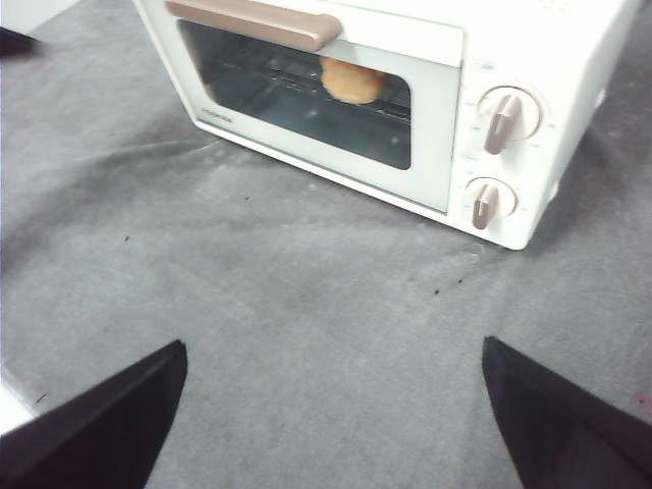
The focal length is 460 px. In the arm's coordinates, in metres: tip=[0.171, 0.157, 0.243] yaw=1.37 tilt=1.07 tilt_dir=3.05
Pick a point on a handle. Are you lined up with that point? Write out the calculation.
Handle: at (302, 31)
Spot straight below the gripper: below the picture
Gap right in the picture ≈ -0.027 m
Gap up in the picture ≈ 0.228 m
Picture right, in the arm's axes = (cos(yaw), sin(yaw)) = (cos(1.37), sin(1.37)) = (0.199, 0.980)
Picture up, in the arm's axes = (-sin(yaw), cos(yaw)) = (-0.980, 0.199)
Move = gap right × picture right + gap up × picture up = -0.027 × (0.199, 0.980) + 0.228 × (-0.980, 0.199) = (-0.229, 0.019) m
Target = tip + move = (0.171, 0.157) + (-0.229, 0.019) = (-0.058, 0.176) m
Distance to move = √((-0.229)² + 0.019²) = 0.230 m
Lined up (within 0.02 m)? 0.230 ≥ 0.02, so no
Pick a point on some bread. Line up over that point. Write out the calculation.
Bread: at (351, 84)
Spot straight below the gripper: below the picture
Gap right in the picture ≈ -0.004 m
Gap up in the picture ≈ 0.265 m
Picture right, in the arm's axes = (cos(yaw), sin(yaw)) = (cos(1.37), sin(1.37)) = (0.199, 0.980)
Picture up, in the arm's axes = (-sin(yaw), cos(yaw)) = (-0.980, 0.199)
Move = gap right × picture right + gap up × picture up = -0.004 × (0.199, 0.980) + 0.265 × (-0.980, 0.199) = (-0.260, 0.049) m
Target = tip + move = (0.171, 0.157) + (-0.260, 0.049) = (-0.089, 0.206) m
Distance to move = √((-0.260)² + 0.049²) = 0.265 m
Lined up to begin with (within 0.02 m)? 0.265 ≥ 0.02, so no
